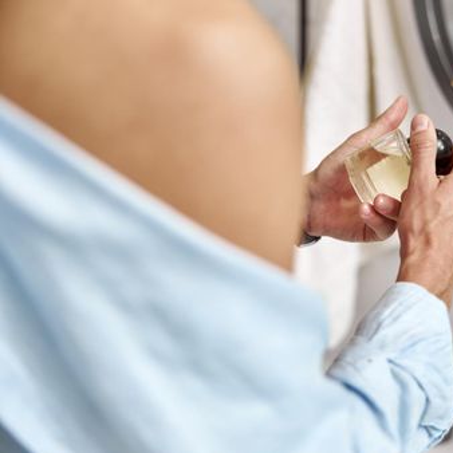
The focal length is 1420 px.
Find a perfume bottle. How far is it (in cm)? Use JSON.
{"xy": [392, 165], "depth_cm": 129.9}
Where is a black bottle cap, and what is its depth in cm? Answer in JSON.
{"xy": [442, 153], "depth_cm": 126.0}
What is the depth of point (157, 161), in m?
0.944
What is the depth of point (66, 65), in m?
0.940
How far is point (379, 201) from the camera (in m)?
1.278
